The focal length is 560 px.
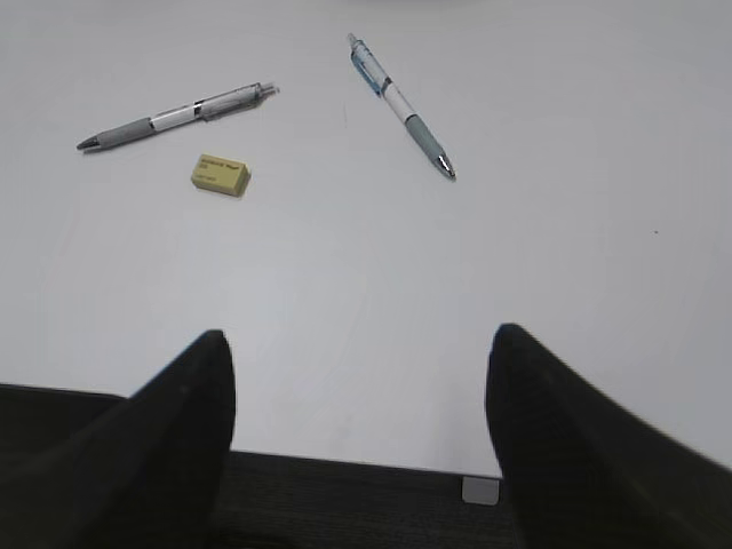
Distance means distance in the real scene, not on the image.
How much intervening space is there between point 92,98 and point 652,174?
40.7 centimetres

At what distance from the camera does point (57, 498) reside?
0.065 meters

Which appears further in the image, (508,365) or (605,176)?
(605,176)

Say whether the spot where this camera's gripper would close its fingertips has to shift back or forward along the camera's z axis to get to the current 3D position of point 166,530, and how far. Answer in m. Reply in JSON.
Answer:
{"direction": "back", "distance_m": 0.038}

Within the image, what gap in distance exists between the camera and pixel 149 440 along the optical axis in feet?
0.256

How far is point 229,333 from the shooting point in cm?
34.6

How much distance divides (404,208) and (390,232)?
2.1 centimetres

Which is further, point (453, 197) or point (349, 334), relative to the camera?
point (453, 197)

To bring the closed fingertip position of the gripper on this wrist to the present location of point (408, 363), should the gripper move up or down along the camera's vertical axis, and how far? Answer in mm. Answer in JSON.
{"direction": "down", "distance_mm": 40}

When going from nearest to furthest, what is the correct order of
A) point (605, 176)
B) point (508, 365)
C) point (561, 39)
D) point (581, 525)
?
point (581, 525)
point (508, 365)
point (605, 176)
point (561, 39)

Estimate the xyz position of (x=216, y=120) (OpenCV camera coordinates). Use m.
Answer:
(-0.111, -0.097, 0.413)

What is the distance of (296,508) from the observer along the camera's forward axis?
1.019 meters

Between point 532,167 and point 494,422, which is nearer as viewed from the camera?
point 494,422

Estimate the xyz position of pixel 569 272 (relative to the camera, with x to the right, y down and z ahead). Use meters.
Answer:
(0.127, 0.013, 0.357)

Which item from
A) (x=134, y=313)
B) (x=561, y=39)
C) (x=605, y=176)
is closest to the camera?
(x=134, y=313)

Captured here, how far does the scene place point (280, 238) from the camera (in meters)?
0.372

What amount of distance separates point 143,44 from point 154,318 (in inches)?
9.05

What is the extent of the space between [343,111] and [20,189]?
0.232 meters

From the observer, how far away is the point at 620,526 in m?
0.065

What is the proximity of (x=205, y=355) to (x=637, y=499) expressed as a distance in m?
0.072

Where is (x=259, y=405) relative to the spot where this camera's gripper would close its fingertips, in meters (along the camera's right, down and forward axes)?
(-0.062, 0.063, 0.206)

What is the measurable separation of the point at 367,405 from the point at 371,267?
3.43 inches

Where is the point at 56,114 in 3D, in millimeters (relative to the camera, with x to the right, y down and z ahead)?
(-230, -102, 418)

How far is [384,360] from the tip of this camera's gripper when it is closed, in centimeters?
21.9

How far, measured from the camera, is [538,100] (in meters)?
0.414

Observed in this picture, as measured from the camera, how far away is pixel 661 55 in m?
0.429

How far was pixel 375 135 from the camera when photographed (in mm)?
405
